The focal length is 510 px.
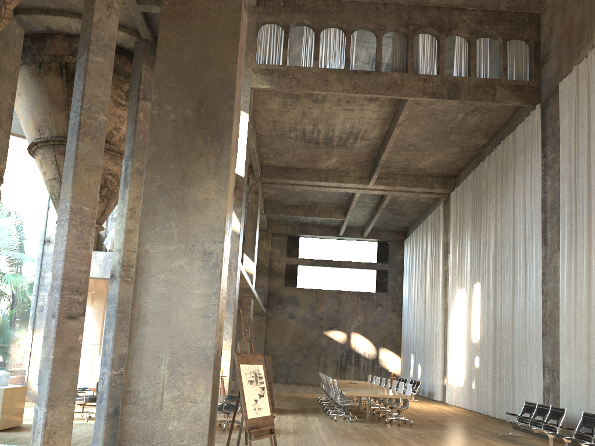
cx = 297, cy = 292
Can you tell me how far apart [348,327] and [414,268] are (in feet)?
18.3

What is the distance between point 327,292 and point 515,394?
16.8 metres

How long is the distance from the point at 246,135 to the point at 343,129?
4911mm

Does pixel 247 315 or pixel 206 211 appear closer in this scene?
pixel 206 211

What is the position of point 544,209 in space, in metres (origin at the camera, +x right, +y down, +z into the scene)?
(6.51, -2.18, 13.48)

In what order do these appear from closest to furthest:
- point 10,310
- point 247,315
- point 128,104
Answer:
point 128,104 < point 247,315 < point 10,310

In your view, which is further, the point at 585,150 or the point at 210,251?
the point at 585,150

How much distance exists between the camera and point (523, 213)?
14225 millimetres

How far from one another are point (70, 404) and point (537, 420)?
9.23m

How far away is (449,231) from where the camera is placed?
21.8 m

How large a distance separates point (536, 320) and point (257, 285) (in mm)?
18816

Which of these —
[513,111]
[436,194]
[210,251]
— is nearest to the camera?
[210,251]

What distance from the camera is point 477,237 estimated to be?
17.8m

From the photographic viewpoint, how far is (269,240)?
30.3 meters

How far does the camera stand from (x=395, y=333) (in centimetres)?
3000

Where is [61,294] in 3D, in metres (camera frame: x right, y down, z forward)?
(-2.59, 0.03, 5.59)

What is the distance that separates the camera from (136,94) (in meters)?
7.88

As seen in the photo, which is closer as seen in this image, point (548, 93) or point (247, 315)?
point (548, 93)

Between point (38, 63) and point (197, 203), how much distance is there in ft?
13.7

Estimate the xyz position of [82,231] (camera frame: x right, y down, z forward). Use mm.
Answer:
(-2435, -688, 5791)

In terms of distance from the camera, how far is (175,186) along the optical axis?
654 cm

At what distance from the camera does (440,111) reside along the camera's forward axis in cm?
1585

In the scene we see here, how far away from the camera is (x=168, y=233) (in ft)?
21.2
